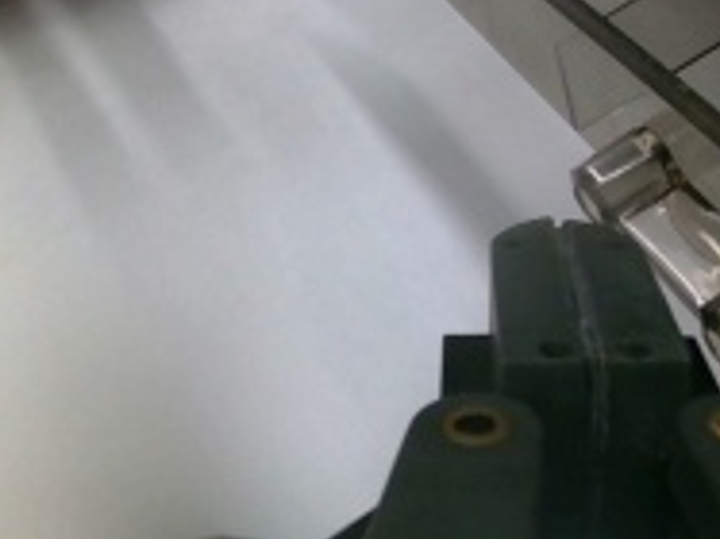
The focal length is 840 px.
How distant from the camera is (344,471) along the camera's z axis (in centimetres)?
14.4

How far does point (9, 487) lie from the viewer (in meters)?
0.165

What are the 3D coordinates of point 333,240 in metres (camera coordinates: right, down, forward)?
(-0.005, -0.006, 0.174)

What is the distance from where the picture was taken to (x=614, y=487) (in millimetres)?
75

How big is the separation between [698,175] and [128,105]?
168 mm

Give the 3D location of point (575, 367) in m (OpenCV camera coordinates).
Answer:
(0.020, 0.009, 0.075)

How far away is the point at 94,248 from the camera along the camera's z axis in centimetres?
19.6

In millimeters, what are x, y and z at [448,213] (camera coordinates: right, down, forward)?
(18, -11, 169)

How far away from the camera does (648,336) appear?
7.7 cm

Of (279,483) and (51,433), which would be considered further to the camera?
(51,433)

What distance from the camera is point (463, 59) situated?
0.194 m

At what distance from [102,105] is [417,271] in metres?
0.110

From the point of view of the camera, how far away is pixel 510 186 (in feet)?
0.550

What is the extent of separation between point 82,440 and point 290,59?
0.103 m

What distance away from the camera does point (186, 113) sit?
0.704ft

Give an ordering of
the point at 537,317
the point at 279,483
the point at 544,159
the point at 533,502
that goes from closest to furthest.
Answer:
the point at 533,502 → the point at 537,317 → the point at 279,483 → the point at 544,159

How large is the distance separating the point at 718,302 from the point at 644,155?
0.84 inches

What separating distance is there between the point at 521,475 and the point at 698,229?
1.63 inches

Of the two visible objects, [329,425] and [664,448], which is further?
[329,425]

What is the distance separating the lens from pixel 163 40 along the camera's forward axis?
0.237 m

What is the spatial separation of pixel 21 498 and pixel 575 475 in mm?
120

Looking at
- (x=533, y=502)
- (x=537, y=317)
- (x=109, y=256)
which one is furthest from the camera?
(x=109, y=256)

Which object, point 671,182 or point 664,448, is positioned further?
point 671,182
